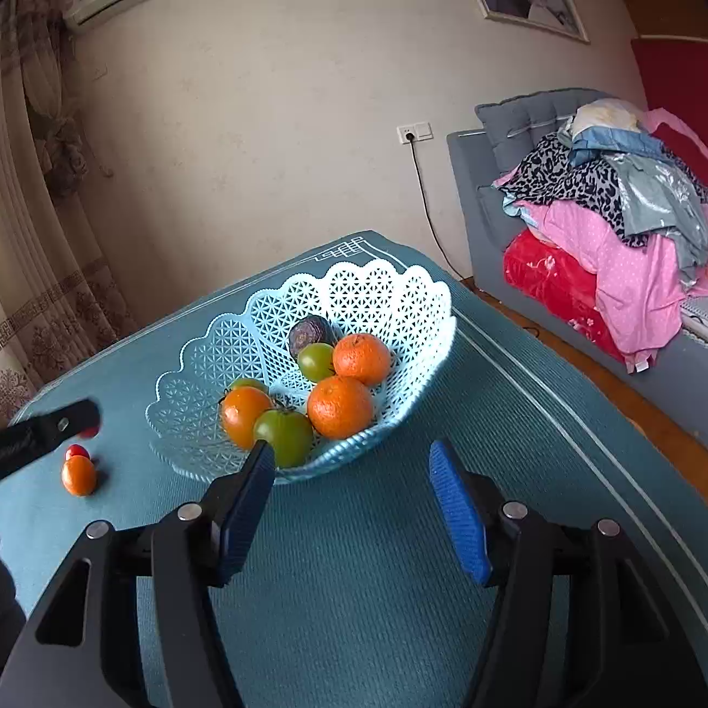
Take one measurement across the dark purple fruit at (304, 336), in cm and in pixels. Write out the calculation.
Real span ≈ 3.8 cm
Edge pixels: (288, 343), (330, 326)
Span in pixels = √((330 - 288)² + (343 - 326)²) = 45 px
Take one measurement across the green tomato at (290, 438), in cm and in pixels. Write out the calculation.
Real span ≈ 3.3 cm
Edge pixels: (255, 438), (312, 438)
Span in pixels = 312 - 255 = 57 px
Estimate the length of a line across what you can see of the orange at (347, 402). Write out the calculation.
Real span ≈ 3.8 cm
Edge pixels: (309, 420), (369, 392)
Span in pixels = √((369 - 309)² + (420 - 392)²) = 66 px
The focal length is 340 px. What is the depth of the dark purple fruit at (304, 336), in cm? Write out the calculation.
Depth = focal length · real span / span in pixels = 340 · 3.8 / 45 = 28.7 cm
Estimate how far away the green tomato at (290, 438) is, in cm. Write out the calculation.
Depth = focal length · real span / span in pixels = 340 · 3.3 / 57 = 19.7 cm
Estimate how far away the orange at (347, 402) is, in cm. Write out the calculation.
Depth = focal length · real span / span in pixels = 340 · 3.8 / 66 = 19.6 cm
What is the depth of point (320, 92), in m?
1.12
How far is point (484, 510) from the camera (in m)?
0.07
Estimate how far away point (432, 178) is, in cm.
144.7
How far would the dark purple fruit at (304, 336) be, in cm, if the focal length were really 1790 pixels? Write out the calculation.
Depth = focal length · real span / span in pixels = 1790 · 3.8 / 45 = 151.2 cm
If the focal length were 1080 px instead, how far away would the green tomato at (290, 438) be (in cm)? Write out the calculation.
Depth = focal length · real span / span in pixels = 1080 · 3.3 / 57 = 62.5 cm
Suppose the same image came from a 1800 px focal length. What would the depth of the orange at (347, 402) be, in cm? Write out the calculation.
Depth = focal length · real span / span in pixels = 1800 · 3.8 / 66 = 103.6 cm
